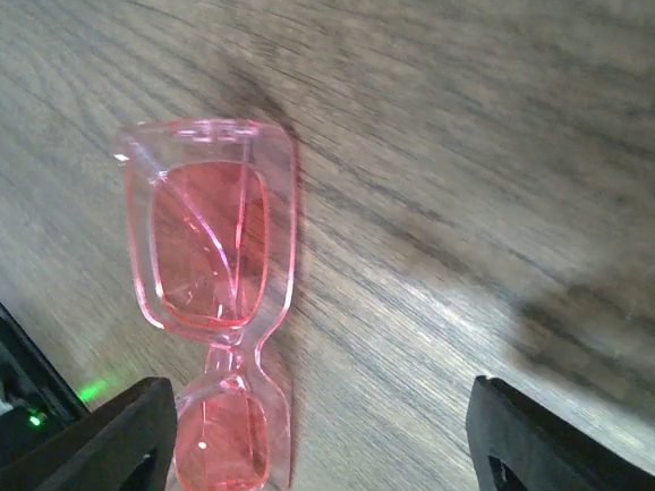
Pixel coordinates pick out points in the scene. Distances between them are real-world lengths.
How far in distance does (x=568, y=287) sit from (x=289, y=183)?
7.6 cm

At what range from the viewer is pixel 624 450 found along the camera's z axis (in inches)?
3.81

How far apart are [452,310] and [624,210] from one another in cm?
4.3

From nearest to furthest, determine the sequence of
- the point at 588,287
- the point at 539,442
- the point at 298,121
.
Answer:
1. the point at 539,442
2. the point at 588,287
3. the point at 298,121

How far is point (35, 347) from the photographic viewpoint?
1.022 feet

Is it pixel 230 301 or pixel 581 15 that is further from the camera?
pixel 230 301

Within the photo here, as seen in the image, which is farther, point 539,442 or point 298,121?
point 298,121

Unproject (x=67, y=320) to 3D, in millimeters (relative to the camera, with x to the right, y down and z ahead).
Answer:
(-156, 45, 259)

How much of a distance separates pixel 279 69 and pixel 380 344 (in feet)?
0.27

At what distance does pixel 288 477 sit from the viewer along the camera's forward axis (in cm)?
17.1

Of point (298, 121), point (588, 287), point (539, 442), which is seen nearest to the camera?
point (539, 442)

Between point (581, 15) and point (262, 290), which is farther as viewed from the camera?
point (262, 290)

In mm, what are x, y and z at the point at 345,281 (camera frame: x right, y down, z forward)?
(5, 10, 129)

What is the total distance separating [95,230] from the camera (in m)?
0.21

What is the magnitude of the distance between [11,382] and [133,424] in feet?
1.08

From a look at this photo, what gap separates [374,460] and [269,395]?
43 mm

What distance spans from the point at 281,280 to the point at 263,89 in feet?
0.19

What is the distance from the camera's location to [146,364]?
0.21m

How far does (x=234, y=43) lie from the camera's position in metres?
0.13

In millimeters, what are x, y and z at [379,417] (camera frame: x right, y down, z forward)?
(16, 53, 136)

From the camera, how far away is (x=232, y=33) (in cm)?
12.7

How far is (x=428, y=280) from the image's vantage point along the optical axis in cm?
11.3

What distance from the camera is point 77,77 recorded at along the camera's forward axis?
0.595 ft
